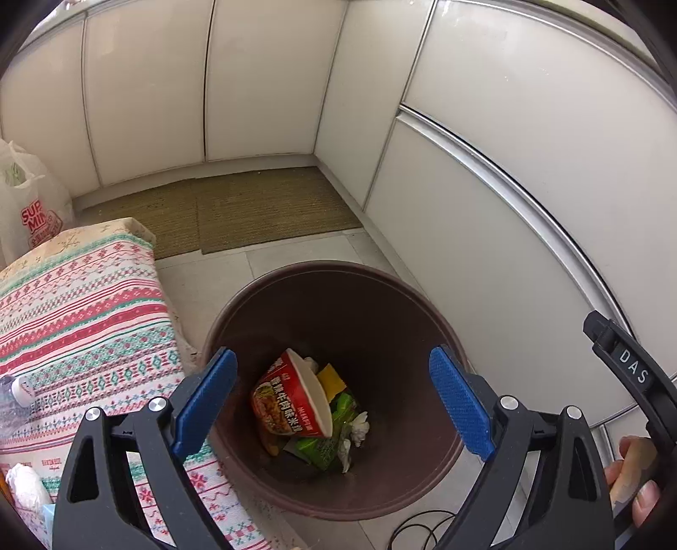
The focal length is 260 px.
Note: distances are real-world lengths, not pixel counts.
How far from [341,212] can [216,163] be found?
0.472 meters

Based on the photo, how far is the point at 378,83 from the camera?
1.639 feet

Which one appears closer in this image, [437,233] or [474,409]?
[474,409]

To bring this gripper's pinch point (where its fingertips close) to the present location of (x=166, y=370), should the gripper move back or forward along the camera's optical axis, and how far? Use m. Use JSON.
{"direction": "forward", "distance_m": 0.062}

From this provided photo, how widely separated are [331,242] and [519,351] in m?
0.551

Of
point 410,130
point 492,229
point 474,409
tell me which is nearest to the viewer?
point 474,409

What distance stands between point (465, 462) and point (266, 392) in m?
0.448

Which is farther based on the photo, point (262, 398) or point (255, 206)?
point (255, 206)

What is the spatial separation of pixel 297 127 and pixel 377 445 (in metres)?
0.922

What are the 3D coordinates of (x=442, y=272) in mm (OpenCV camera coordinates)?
(220, -15, 495)

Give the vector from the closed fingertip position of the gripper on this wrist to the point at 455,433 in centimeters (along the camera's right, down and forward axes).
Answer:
(11.4, 10.9, 6.3)

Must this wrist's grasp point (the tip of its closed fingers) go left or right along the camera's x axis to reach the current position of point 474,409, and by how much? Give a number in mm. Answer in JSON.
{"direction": "right", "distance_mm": 46}

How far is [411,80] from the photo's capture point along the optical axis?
413mm

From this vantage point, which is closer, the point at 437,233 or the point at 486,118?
the point at 486,118

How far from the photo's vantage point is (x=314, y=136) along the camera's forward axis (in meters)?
0.845

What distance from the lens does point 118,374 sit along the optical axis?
6.83 inches

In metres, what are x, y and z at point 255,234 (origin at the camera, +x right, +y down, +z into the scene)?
(-0.214, -0.125, 0.687)

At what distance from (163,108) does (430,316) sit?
850mm

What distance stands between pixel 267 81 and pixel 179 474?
878 millimetres

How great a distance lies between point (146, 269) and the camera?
0.902 ft

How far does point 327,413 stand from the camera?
34.0 centimetres

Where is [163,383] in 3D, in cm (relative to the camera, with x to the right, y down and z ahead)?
(-15.3, 9.3, 18.4)

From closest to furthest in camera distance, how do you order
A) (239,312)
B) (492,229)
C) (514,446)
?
1. (514,446)
2. (239,312)
3. (492,229)

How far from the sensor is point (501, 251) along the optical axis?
363mm

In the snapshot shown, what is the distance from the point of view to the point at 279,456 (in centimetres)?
35.8

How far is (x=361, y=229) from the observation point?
79.7cm

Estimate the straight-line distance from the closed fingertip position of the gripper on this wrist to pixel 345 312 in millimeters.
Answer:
199
